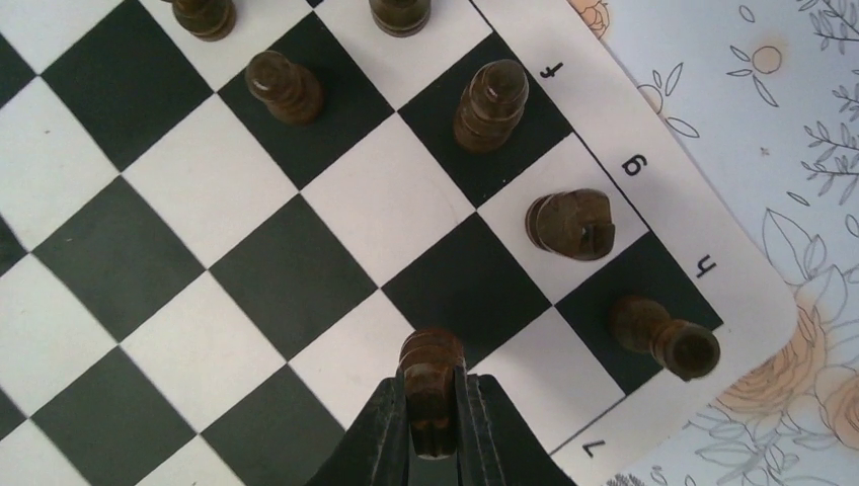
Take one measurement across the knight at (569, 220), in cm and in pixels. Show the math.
Actual size ≈ 1.5 cm
Edge pixels: (569, 191), (569, 257)
Size in pixels = 257 - 191 = 66 px
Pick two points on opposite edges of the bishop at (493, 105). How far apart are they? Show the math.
Actual size ≈ 1.5 cm
Edge pixels: (461, 95), (522, 115)
Size in pixels = sqrt((522 - 461)^2 + (115 - 95)^2) = 64 px
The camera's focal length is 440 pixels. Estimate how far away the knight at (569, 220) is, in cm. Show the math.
Distance from the camera = focal length * actual size / size in pixels = 440 * 1.5 / 66 = 10.0 cm
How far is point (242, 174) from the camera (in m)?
0.13
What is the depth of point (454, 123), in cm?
12.0
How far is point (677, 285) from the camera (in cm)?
13.1
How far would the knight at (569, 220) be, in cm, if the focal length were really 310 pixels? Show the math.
Distance from the camera = focal length * actual size / size in pixels = 310 * 1.5 / 66 = 7.0 cm
